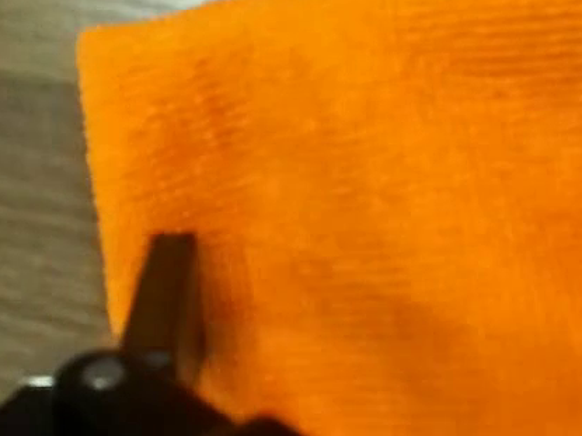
How far away does the point at (x=188, y=98) sit from the point where this was shot in millimeters?
about 158 mm

Judge whether the point at (x=408, y=23) lies more than 200 mm away from the camera. True or false?
false

Is distance camera to the point at (x=380, y=14) smaller than 300 mm? True or false?
true

How much distance separates the camera from the point at (x=390, y=331) in millimeters?
about 157 mm

Depth estimate for the point at (x=147, y=138), please. In millimeters, please.
about 159 mm

Depth comparison between the point at (x=0, y=46) and the point at (x=415, y=125): which is farther?
the point at (x=0, y=46)

Find the real distance, not the image one, between the point at (x=408, y=23) and the point at (x=380, y=14). In millimeters, please.
about 4 mm

